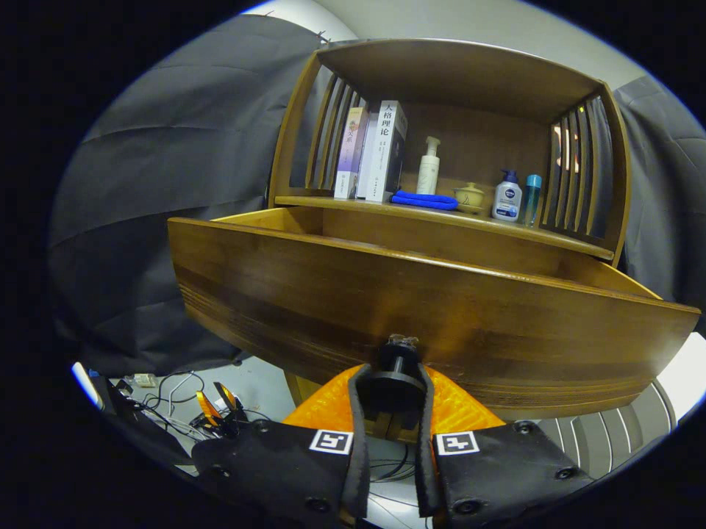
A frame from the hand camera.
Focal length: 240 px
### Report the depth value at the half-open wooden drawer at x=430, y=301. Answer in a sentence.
I'd say 4.7 inches.

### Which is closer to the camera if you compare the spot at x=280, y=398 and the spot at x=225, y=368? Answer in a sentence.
Pretty sure it's the spot at x=280, y=398.

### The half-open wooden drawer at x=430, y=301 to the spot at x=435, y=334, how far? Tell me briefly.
About 1.0 inches.

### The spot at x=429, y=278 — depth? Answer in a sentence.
The camera is 4.6 inches from the spot at x=429, y=278.

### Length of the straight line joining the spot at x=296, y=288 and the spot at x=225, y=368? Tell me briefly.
43.5 inches

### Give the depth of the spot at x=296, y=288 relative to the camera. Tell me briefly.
Estimated at 6.1 inches.

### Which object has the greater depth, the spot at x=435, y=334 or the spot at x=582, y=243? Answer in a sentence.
The spot at x=582, y=243 lies farther out.

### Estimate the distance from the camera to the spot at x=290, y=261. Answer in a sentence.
The spot at x=290, y=261 sits about 5.8 inches away.

